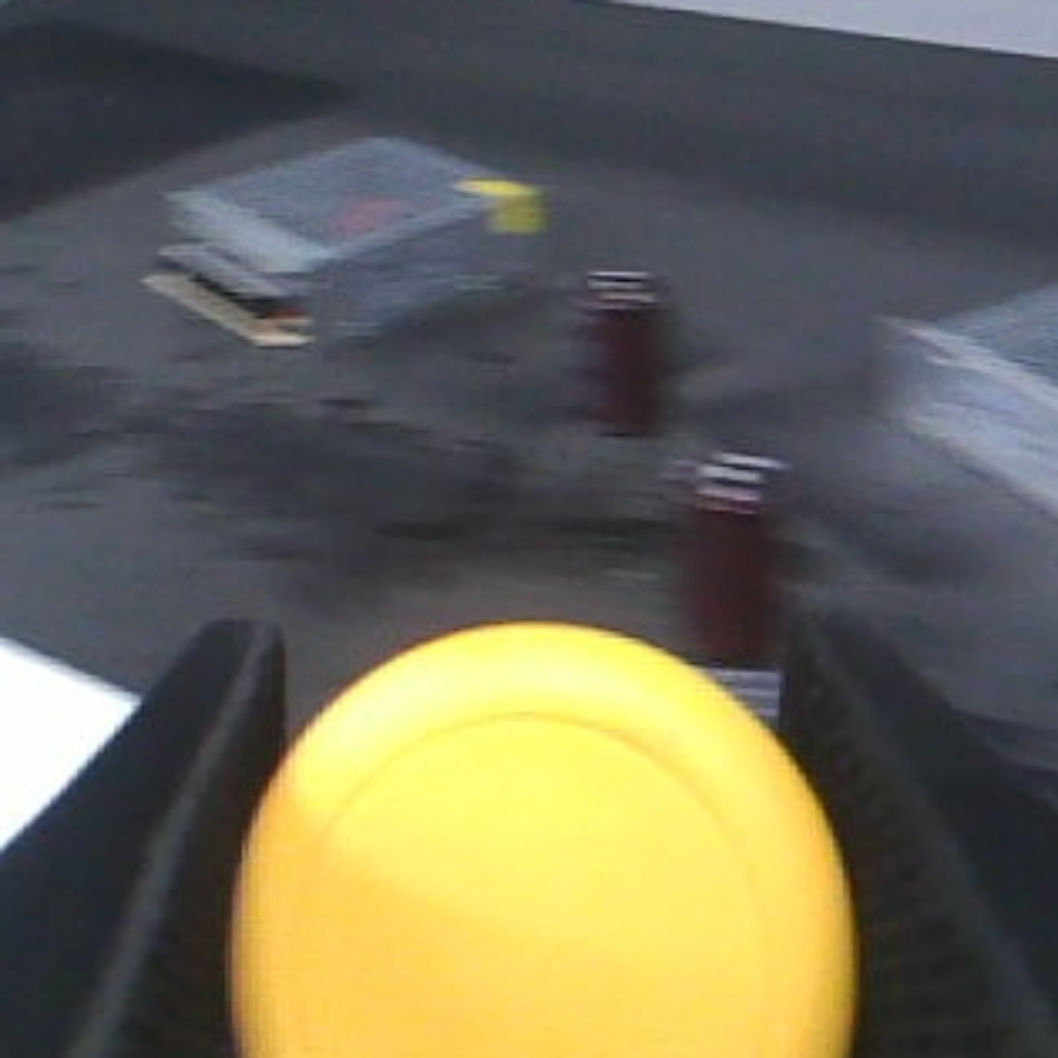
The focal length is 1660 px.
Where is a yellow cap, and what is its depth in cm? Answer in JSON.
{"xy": [545, 932], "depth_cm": 9.6}
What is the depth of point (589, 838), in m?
0.097
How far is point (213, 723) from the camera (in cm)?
9.9
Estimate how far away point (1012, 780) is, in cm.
9.3
